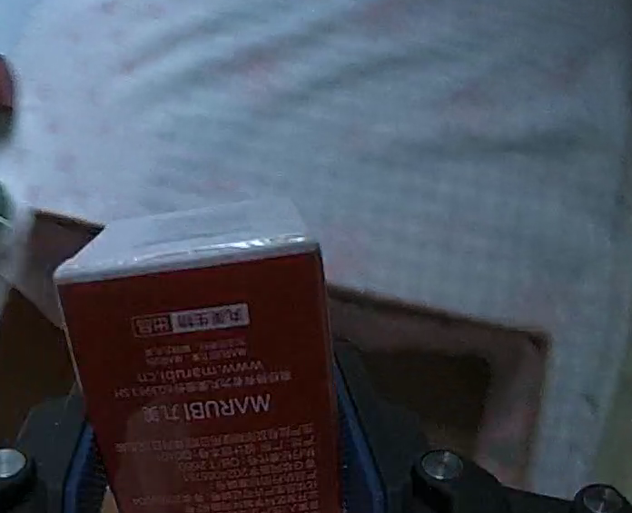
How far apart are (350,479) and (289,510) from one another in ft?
0.041

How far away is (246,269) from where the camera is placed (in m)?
0.084

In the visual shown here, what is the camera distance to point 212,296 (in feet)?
0.273

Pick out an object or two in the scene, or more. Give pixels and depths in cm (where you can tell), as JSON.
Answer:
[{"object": "pale blue bedsheet", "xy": [309, 4]}, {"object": "red carton", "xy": [208, 430], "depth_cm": 8.6}, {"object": "open cardboard box", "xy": [446, 376]}]

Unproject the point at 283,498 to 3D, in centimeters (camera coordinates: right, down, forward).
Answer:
(-0.4, 4.2, 9.0)

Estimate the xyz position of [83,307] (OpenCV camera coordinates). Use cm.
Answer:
(-3.5, 0.8, 8.0)

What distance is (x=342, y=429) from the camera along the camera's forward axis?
0.093 metres

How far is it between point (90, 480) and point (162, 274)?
3.6 centimetres

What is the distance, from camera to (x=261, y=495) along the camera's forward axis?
8.9 cm

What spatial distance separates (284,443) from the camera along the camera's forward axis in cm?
8.8

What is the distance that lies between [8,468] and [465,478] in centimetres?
6.7

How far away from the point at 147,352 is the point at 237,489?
2.9cm

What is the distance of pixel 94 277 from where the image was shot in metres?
0.080

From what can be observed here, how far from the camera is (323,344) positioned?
8.8 cm

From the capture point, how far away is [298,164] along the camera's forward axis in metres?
0.365
